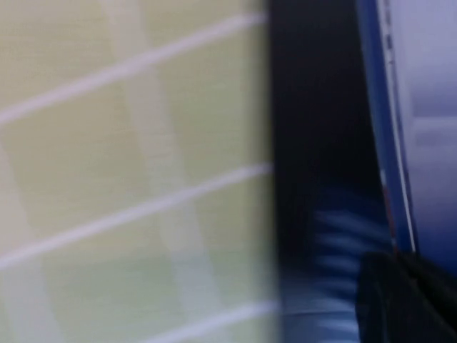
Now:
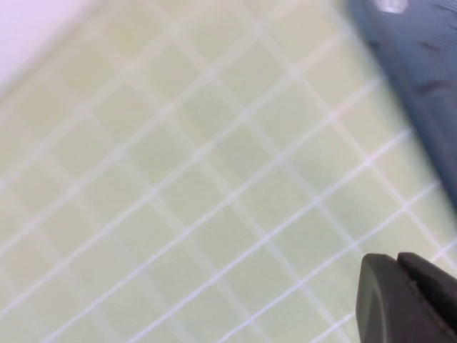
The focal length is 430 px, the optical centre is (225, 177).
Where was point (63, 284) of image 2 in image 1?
out of view
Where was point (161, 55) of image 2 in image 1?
out of view
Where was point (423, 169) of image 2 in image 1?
out of view
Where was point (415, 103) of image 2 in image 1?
out of view
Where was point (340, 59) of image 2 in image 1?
out of view
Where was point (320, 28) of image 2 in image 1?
out of view
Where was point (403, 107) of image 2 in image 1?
out of view
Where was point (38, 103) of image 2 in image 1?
out of view
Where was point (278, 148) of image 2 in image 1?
out of view
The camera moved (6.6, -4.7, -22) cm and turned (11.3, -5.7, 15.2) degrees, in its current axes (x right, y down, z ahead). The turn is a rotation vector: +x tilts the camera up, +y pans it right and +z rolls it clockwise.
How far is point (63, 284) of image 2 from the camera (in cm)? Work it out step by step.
Same point in image 1: out of view, so can't triangulate
Estimated depth ≈ 37.9 cm
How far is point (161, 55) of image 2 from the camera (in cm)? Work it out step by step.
Same point in image 1: out of view, so can't triangulate
Estimated depth ≈ 37.1 cm
